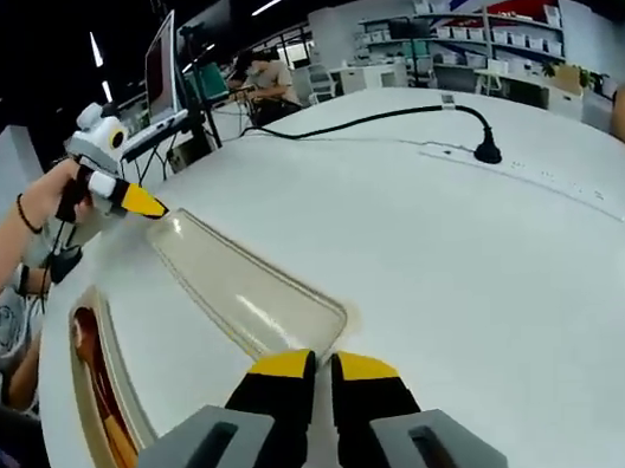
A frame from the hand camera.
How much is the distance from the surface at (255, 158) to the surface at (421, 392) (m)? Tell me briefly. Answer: ~0.401 m
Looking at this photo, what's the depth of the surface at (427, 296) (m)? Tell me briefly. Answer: Estimated at 0.136 m.
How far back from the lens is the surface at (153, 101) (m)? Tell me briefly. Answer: Looks like 0.530 m.
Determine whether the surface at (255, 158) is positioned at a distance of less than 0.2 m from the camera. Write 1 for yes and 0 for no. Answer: 0
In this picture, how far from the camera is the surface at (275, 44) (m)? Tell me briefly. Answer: The surface at (275, 44) sits about 4.610 m away.
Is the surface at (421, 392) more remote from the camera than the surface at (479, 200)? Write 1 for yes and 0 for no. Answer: 0
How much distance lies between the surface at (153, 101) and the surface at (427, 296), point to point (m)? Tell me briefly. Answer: Roughly 0.779 m in a straight line.
